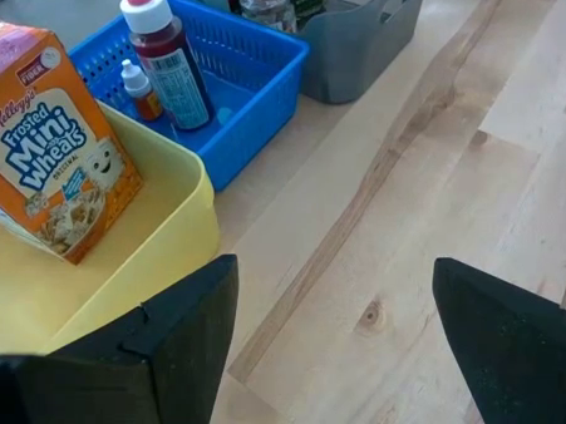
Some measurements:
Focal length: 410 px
> For the fingers to point straight at the orange cardboard cereal box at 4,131, how much horizontal and vertical travel is needed in cm? No need to be exact.
Left by 15 centimeters, up by 2 centimeters.
> Looking at the image, how far left or right of the fingertips is the yellow tray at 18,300 in cm? No need to be exact.
Left by 18 centimeters.
> is it lined up with the grey plastic bin at 359,35 within 3 centimeters or not
Yes or no?
No.
> Along the gripper's pointing direction, how far is the fingertip plane from the yellow tray in cm? No need to be exact.
11 centimeters.
> is the red squeeze bottle on the gripper's right side
Yes or no?
No.
> Figure out the three-component gripper-frame offset to the blue plastic basket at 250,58. [cm] No need to be exact.
Left by 5 centimeters, up by 5 centimeters, forward by 22 centimeters.
> How far is the grey plastic bin at 359,35 from me, looking through this camera in cm? No need to be exact.
26 centimeters.
